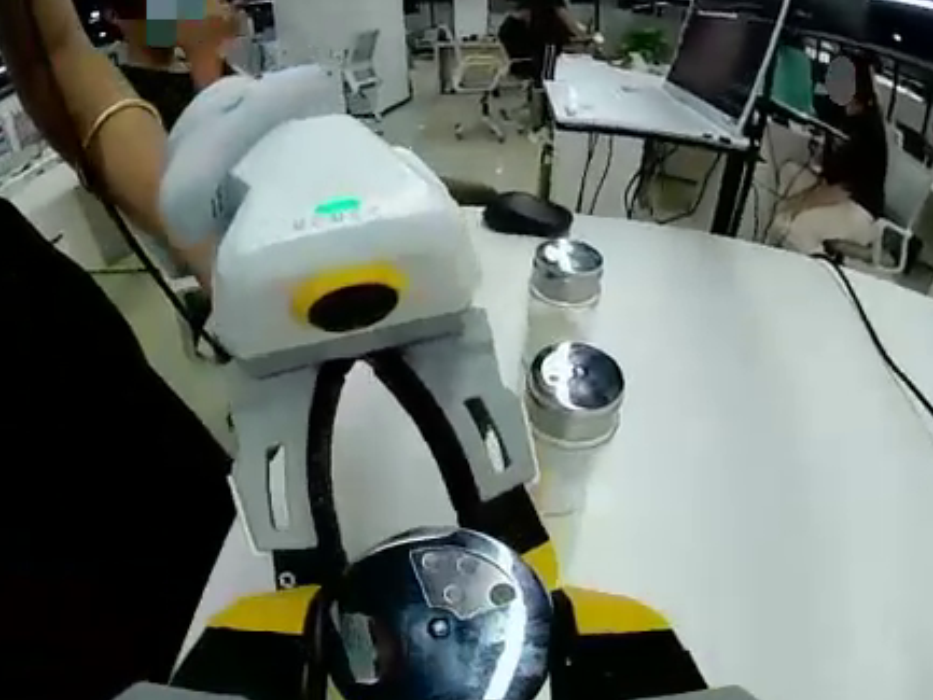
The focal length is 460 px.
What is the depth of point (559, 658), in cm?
8.6
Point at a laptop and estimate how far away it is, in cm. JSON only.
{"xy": [718, 46], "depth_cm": 42.9}
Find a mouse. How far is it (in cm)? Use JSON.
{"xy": [518, 212], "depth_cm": 45.6}
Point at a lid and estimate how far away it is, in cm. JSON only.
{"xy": [576, 384], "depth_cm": 18.7}
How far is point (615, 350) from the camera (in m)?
0.331
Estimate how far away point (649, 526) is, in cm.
22.8
